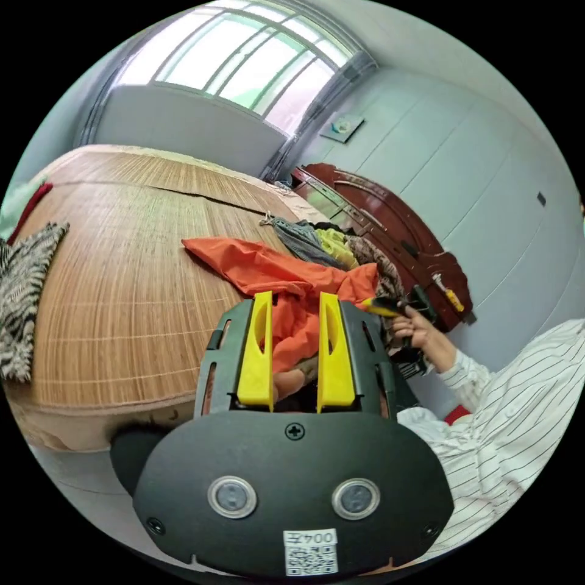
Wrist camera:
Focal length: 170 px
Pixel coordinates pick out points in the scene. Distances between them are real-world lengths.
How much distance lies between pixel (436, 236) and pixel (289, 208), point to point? Approximately 50.4 inches.
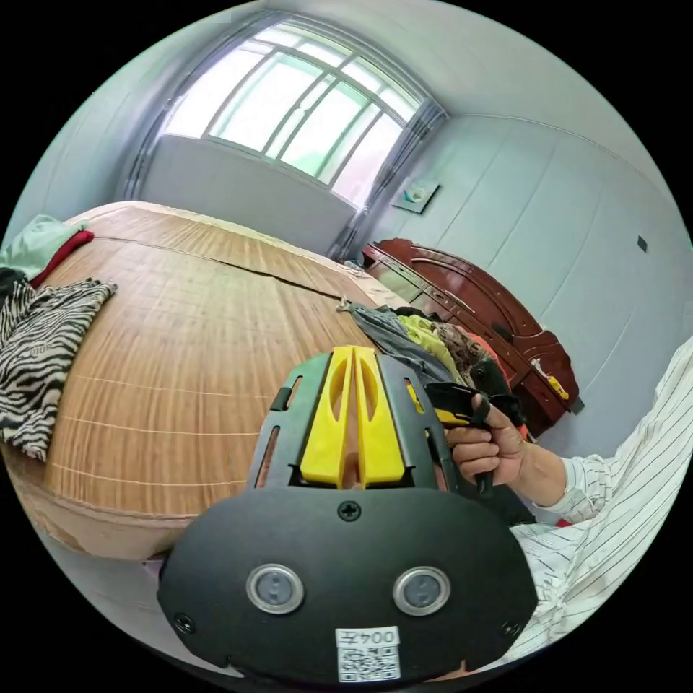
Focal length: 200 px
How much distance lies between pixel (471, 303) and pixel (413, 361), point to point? Approximately 43.8 inches.
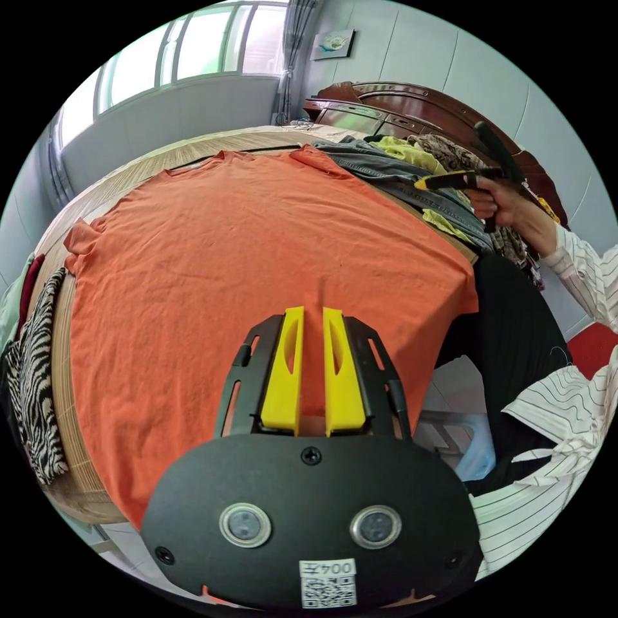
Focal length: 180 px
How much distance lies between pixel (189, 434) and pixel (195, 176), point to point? Approximately 22.5 inches.
